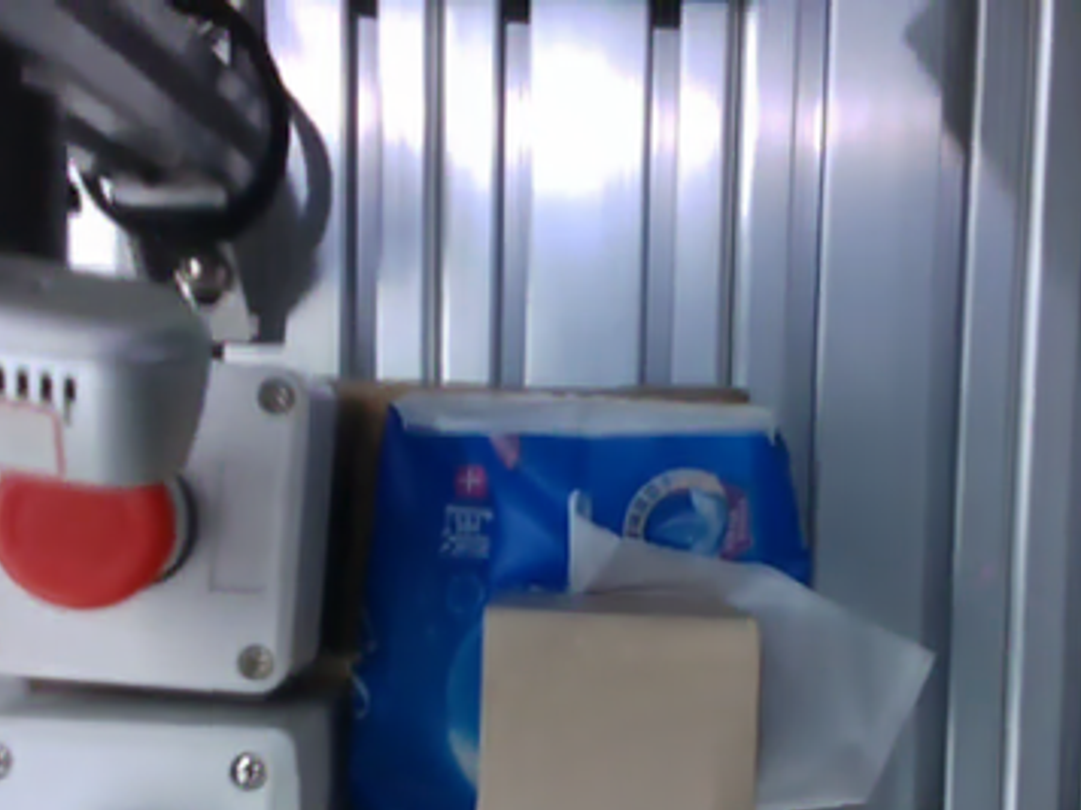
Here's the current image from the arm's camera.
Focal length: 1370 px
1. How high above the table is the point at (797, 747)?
It's 4.3 cm up.
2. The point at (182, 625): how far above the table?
It's 7.7 cm up.
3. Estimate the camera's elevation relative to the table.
It's 37.2 cm up.
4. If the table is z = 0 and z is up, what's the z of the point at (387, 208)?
Its height is 0.0 cm.
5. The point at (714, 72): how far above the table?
Its height is 0.0 cm.
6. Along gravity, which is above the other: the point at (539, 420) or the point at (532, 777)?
The point at (532, 777) is higher.
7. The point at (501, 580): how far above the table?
Its height is 4.1 cm.
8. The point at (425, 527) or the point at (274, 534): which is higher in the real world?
The point at (274, 534) is higher.
